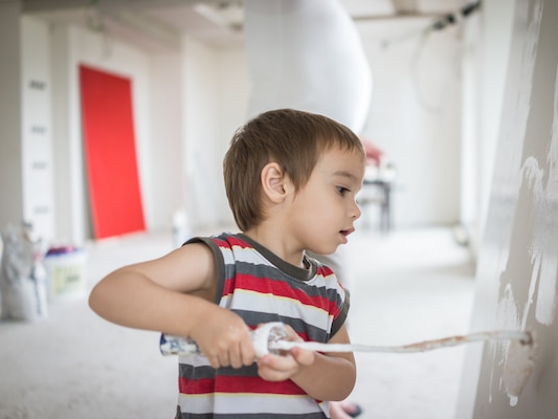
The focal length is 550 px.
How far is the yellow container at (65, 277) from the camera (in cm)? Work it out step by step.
Edges: (65, 249), (65, 299)
True size ~ 25.7 cm
Apparent size = 299 - 249 = 50 px
Depth = focal length * true size / apparent size = 550 * 25.7 / 50 = 282.7 cm
